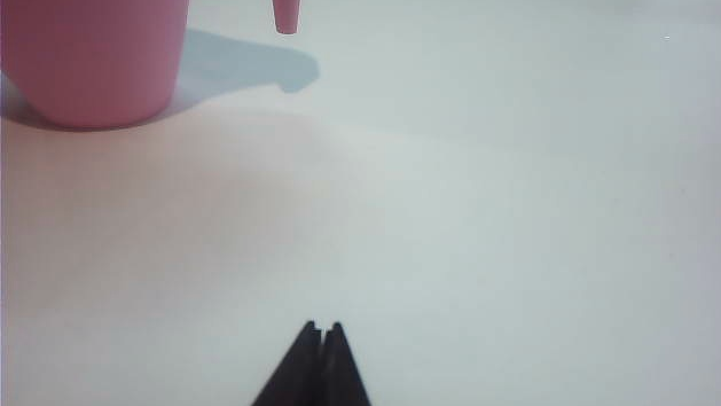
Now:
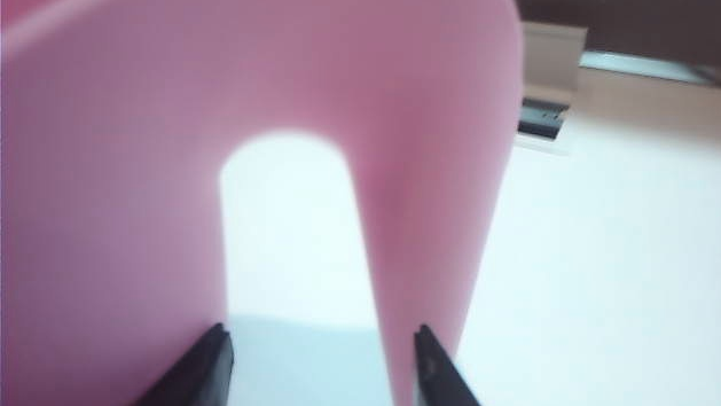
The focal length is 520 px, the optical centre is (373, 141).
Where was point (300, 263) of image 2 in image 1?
out of view
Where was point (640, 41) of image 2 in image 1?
out of view
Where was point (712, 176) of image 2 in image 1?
out of view
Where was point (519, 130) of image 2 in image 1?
out of view
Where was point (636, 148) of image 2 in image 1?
out of view
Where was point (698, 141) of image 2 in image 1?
out of view
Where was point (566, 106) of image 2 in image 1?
out of view
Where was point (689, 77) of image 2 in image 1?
out of view
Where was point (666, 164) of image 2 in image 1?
out of view
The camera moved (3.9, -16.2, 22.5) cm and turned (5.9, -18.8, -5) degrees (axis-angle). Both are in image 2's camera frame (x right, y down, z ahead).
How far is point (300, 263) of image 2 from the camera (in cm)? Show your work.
Same point in image 1: out of view, so can't triangulate
Depth: about 30.2 cm
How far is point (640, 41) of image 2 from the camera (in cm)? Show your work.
Same point in image 1: out of view, so can't triangulate
Depth: about 45.9 cm
